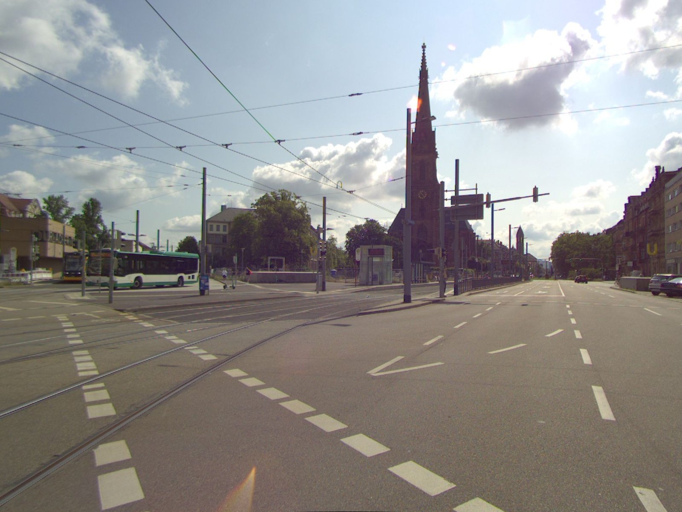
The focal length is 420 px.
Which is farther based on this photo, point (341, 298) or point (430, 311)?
point (341, 298)

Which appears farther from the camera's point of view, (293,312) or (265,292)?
(265,292)

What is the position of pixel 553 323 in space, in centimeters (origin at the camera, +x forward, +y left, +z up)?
(1184, -607, -185)

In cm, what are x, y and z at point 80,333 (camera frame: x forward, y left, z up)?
(1054, 643, -184)

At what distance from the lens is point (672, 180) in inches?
2730

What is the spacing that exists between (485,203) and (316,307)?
1350 cm

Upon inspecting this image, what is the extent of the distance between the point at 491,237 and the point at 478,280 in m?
10.5

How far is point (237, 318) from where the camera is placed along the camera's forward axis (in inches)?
543

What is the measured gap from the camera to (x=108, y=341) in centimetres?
925

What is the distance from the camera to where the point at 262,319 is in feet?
44.0

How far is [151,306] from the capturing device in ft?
55.4

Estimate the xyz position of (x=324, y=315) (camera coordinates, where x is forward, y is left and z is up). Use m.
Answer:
(14.48, 0.56, -1.95)

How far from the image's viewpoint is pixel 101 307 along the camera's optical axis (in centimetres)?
1635

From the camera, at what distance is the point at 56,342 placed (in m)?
9.00

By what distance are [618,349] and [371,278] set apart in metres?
37.6

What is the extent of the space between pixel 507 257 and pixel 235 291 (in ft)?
164

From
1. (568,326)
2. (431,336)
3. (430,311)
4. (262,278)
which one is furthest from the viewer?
(262,278)

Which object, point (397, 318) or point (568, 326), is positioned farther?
point (397, 318)

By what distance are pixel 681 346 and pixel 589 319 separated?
4445 millimetres

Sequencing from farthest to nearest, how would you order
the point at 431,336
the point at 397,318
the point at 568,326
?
the point at 397,318 > the point at 568,326 > the point at 431,336

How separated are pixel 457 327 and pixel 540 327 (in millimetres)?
2141

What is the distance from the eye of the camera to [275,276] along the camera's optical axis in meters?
51.1

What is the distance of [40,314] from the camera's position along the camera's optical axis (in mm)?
14179
